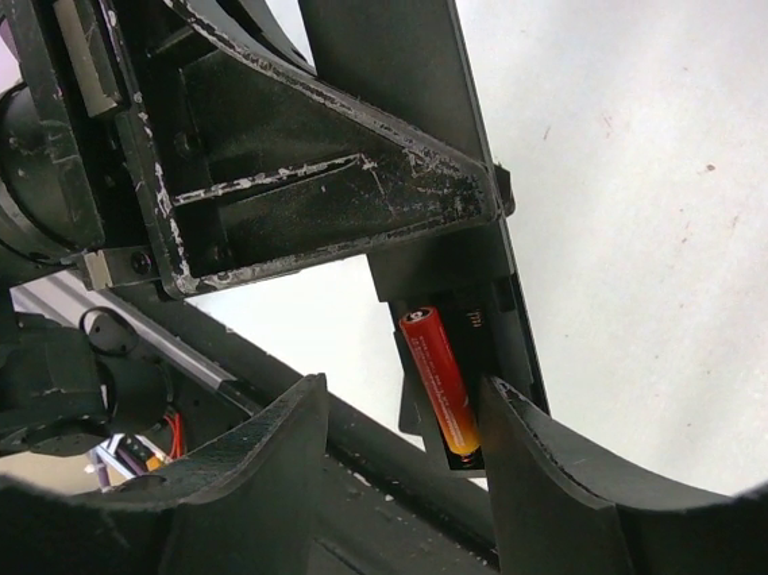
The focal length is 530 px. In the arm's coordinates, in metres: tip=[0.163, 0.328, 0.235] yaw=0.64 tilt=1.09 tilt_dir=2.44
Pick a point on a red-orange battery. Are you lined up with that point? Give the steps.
Red-orange battery: at (423, 330)
Going straight down, the gripper lands at: (403, 387)
Gap right in the image: about 0.012 m
Gap up in the image: about 0.014 m
Image right, in the arm's axes = (cos(yaw), sin(yaw)) = (cos(0.64), sin(0.64)) = (0.802, 0.597)
Image up, in the arm's axes = (-sin(yaw), cos(yaw)) = (-0.597, 0.802)
Move = gap right * image right + gap up * image up = 0.012 * (0.802, 0.597) + 0.014 * (-0.597, 0.802) = (0.001, 0.018) m
Goal = tip + move = (0.163, 0.328) + (0.001, 0.018) = (0.164, 0.346) m
Distance to move = sqrt(0.001^2 + 0.018^2) = 0.018 m
Lined up (within 0.02 m)? 0.018 < 0.02, so yes
